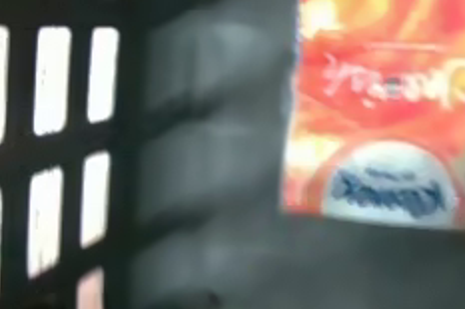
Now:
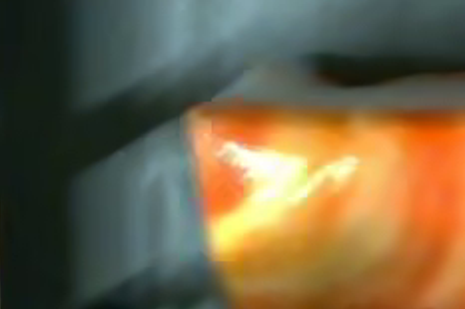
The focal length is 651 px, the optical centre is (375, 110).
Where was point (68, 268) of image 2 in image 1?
[142, 89]
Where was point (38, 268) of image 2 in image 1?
[130, 83]
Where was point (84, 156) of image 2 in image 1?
[155, 21]
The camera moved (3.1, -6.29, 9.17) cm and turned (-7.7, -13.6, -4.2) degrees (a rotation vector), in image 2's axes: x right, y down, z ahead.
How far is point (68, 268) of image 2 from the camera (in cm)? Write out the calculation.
In image 1: (142, 89)
Lens distortion: small
With the camera's turn undone = (142, 89) rotated by (7.7, 13.6, 4.2) degrees = (309, -7)
Disparity in y = -7 − 268 = -275 px
Pixels from centre = -7 − 110 = -117 px
Depth = (focal length × move down − pixels from centre × move ahead) / disparity = (651 × (-6.29) − (-117) × 9.17) / (-275) = (-4094.79 − (-1072.89)) / (-275) = -3021.9 / (-275) = 11.0 cm
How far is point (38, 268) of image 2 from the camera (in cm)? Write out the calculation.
In image 1: (130, 83)
Lens distortion: small
With the camera's turn undone = (130, 83) rotated by (7.7, 13.6, 4.2) degrees = (298, -14)
Disparity in y = -14 − 268 = -282 px
Pixels from centre = -14 − 110 = -124 px
Depth = (focal length × move down − pixels from centre × move ahead) / disparity = (651 × (-6.29) − (-124) × 9.17) / (-282) = (-4094.79 − (-1137.08)) / (-282) = -2957.71 / (-282) = 10.5 cm
